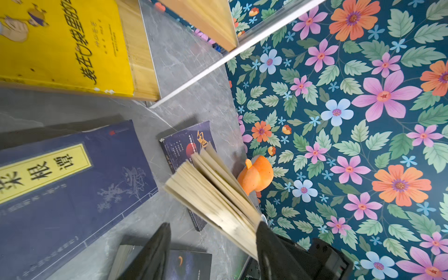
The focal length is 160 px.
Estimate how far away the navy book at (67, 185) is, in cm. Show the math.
Actual size ≈ 13.1 cm
Opposite edges: (56, 137), (82, 250)
Apparent size = √((82 - 56)² + (250 - 137)²) = 116 px
Depth = focal length × actual size / apparent size = 160 × 13.1 / 116 = 18.1 cm
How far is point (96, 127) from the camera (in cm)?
23.9
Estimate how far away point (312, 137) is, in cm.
59.1
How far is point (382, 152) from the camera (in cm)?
49.0
